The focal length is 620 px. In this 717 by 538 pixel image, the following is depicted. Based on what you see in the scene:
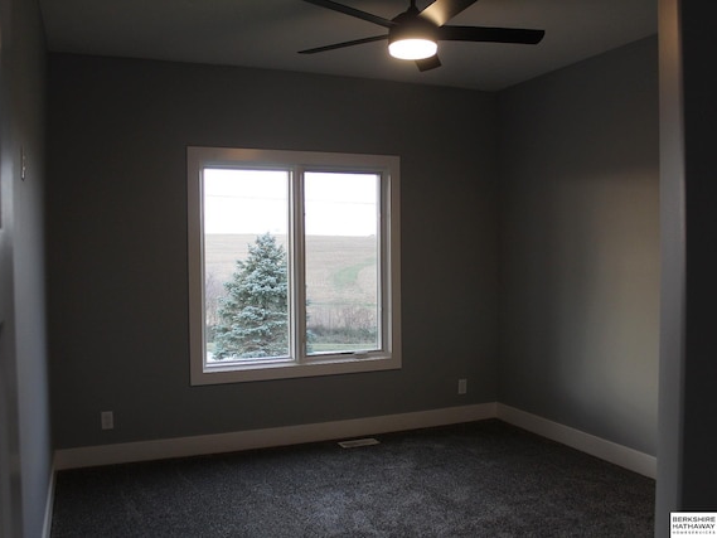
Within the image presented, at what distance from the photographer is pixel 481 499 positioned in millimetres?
3433

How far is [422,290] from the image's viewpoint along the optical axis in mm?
4867

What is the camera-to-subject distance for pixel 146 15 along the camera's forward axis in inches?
130

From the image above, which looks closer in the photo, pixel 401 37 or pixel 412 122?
pixel 401 37

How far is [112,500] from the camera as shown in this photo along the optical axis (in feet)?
11.3

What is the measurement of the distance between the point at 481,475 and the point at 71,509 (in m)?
2.35

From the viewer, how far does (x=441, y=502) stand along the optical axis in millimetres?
3398

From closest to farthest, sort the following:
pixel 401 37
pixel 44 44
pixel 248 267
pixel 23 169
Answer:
pixel 23 169
pixel 401 37
pixel 44 44
pixel 248 267

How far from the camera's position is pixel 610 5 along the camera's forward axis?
3.19 metres

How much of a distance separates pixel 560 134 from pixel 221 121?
7.86 feet

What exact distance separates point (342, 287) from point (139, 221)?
5.08ft

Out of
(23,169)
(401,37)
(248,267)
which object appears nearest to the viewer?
(23,169)

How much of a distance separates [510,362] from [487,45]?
2.47 meters

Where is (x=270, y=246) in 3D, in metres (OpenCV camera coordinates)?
(-0.65, -0.17, 4.55)

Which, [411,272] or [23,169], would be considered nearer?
[23,169]

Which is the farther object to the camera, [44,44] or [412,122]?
[412,122]

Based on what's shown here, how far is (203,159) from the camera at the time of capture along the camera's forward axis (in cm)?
422

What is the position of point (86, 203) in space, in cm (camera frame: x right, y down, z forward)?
(-174, -42, 397)

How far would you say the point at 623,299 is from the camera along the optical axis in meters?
3.95

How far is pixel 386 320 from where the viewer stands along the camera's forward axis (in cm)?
482

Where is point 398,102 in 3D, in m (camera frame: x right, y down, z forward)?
(0.31, -1.28, 4.74)

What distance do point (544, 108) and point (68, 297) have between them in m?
3.55

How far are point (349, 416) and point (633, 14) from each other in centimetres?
322
